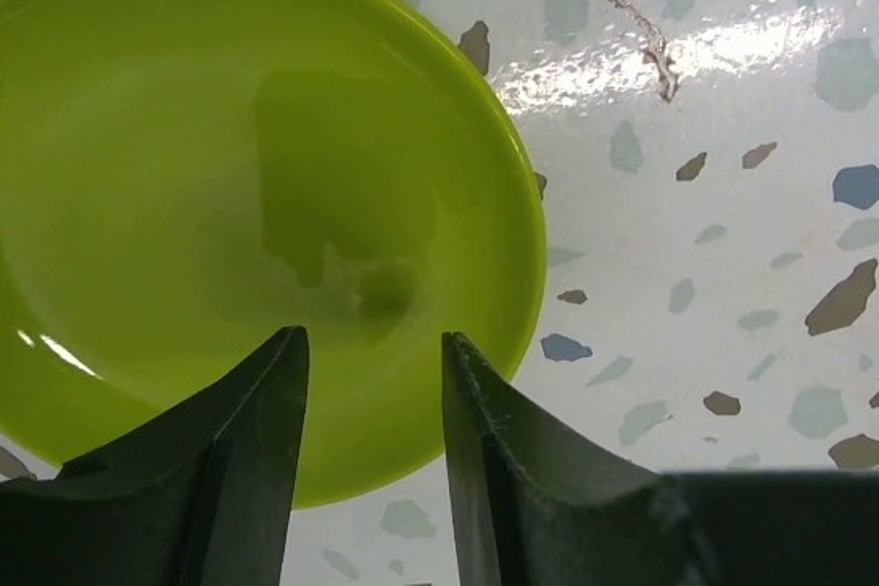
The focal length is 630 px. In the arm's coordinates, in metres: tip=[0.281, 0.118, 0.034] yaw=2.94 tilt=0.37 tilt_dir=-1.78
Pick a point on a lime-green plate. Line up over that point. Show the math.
Lime-green plate: pixel (169, 145)
Where the gripper would land: (375, 296)
Error right in the image ≈ -0.047 m
Error up in the image ≈ 0.042 m
Image right, in the arm's axes = (cos(yaw), sin(yaw)) = (cos(2.94), sin(2.94)) = (-0.980, 0.200)
Image up, in the arm's axes = (-sin(yaw), cos(yaw)) = (-0.200, -0.980)
Move = error right · image right + error up · image up = -0.047 · (-0.980, 0.200) + 0.042 · (-0.200, -0.980) = (0.038, -0.051) m
Target = tip + move = (0.281, 0.118) + (0.038, -0.051) = (0.319, 0.067) m
Distance to move = √(0.038² + (-0.051)²) = 0.064 m
Already lined up (within 0.02 m)? 0.064 ≥ 0.02, so no
